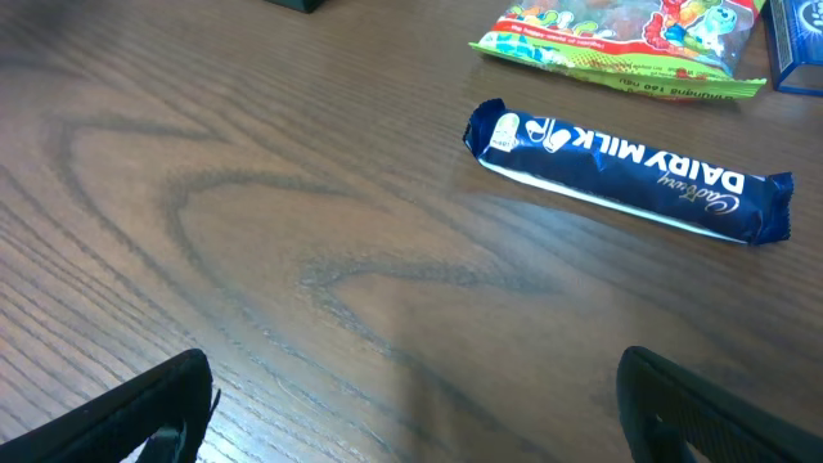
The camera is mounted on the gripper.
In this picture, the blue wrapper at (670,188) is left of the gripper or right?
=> Right.
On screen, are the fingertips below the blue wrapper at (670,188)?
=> Yes.
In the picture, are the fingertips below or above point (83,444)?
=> Above.
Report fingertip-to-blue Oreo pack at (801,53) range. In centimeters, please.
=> 27.1 cm.
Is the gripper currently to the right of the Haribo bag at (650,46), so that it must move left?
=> No.
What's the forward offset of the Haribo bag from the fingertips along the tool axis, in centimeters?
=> 17.0 cm.
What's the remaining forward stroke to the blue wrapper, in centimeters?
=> 10.1 cm.
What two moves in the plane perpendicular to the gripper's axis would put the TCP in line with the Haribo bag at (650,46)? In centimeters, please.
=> 12.8 cm to the right; 6.8 cm up.
